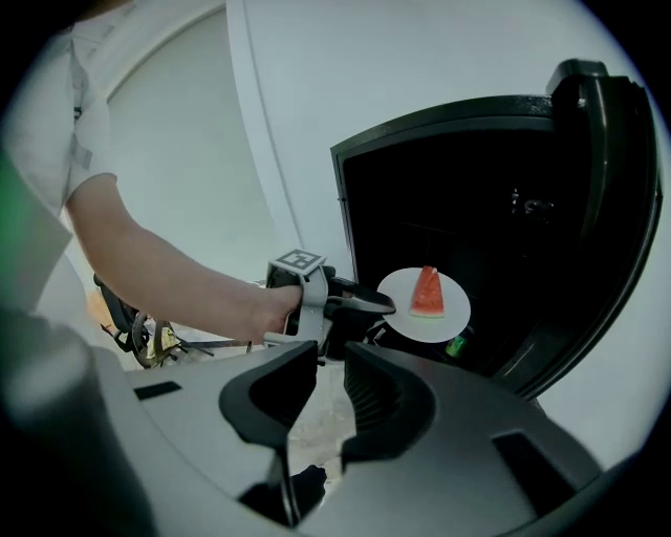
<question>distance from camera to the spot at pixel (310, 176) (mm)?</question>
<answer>654 mm.</answer>
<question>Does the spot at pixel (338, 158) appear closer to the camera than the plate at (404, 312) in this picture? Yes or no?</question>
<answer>No.</answer>
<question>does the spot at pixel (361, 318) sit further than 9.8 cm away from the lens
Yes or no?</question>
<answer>Yes.</answer>
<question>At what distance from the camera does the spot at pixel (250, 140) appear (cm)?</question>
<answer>54.1 cm.</answer>
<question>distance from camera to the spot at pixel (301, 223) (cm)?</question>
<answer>74.8 cm.</answer>
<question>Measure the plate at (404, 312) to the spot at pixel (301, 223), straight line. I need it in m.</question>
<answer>0.651 m.</answer>
